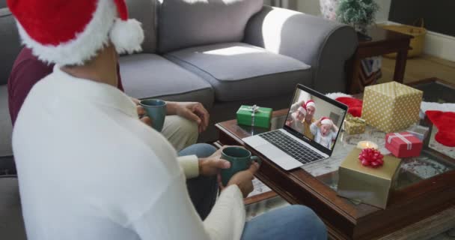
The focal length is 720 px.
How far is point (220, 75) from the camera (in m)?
4.016
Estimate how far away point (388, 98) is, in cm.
316.5
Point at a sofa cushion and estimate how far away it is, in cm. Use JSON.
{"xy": [243, 70], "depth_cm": 411.0}
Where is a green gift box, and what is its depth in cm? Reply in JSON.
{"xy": [254, 116], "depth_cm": 326.2}
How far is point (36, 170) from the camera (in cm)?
203.6
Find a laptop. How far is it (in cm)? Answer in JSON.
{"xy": [299, 136], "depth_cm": 313.1}
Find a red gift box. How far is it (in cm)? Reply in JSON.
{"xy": [403, 145], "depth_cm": 298.1}
